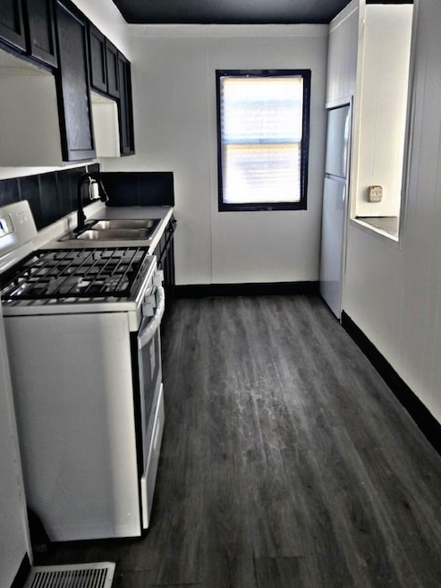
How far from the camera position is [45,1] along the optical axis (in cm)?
188

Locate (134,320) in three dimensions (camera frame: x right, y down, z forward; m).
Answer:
(-0.30, 0.09, 1.77)

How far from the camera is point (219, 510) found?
2.11m

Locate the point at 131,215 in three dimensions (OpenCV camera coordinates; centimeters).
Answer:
(-71, -63, 393)

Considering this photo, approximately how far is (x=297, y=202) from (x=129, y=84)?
185cm

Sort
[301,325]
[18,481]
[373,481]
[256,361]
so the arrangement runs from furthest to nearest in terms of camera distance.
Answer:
1. [301,325]
2. [256,361]
3. [373,481]
4. [18,481]

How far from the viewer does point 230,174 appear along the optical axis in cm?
459

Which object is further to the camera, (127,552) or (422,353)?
(422,353)

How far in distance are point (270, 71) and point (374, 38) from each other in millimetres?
1135

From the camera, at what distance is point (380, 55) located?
11.2ft

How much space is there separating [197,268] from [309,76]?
2059mm

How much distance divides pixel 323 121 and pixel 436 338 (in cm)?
269

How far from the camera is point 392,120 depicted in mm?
3553

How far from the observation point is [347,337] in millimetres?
3821

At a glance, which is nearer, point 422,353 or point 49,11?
point 49,11

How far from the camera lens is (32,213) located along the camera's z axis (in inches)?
102

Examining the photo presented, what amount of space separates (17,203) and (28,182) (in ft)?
0.74

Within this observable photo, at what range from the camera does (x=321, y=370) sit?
3311 mm

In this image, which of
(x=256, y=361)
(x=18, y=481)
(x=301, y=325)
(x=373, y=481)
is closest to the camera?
(x=18, y=481)

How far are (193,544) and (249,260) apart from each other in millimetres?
3176

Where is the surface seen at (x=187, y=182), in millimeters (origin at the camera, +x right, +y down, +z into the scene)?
(-309, -1050, 4565)

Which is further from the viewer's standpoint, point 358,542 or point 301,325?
point 301,325

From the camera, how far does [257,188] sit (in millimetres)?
4633
